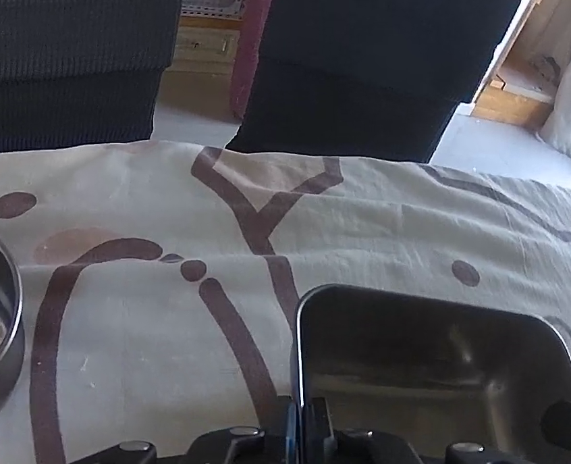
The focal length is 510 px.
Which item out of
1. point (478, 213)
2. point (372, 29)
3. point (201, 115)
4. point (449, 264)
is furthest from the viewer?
point (201, 115)

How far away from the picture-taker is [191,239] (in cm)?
24.9

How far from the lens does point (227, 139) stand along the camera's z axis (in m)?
1.574

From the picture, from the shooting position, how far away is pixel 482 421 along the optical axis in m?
0.199

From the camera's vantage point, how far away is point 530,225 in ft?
1.148

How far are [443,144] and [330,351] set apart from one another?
77.13 inches

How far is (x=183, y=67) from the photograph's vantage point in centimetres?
177.0

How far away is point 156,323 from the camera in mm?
212

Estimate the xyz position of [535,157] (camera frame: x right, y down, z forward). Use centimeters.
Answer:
(121.1, -39.0, 223.5)

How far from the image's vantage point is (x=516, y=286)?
0.299 meters

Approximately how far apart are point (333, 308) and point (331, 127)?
704 mm

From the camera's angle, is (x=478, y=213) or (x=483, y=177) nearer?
(x=478, y=213)

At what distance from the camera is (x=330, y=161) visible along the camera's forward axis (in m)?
0.330

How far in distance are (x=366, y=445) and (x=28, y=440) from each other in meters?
0.135

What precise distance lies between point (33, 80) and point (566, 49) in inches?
109.49

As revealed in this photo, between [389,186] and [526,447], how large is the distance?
0.195 metres

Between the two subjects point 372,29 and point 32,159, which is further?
point 372,29

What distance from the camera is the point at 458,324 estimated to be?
19.9 centimetres

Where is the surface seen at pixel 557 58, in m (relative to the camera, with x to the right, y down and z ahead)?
(1.540, -1.044, 2.480)

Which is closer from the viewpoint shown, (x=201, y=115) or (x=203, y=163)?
(x=203, y=163)

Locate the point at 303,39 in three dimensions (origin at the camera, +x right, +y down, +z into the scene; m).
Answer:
(0.025, -0.294, 0.730)

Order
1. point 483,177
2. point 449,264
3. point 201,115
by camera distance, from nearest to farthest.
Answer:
point 449,264
point 483,177
point 201,115

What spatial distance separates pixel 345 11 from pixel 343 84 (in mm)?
134
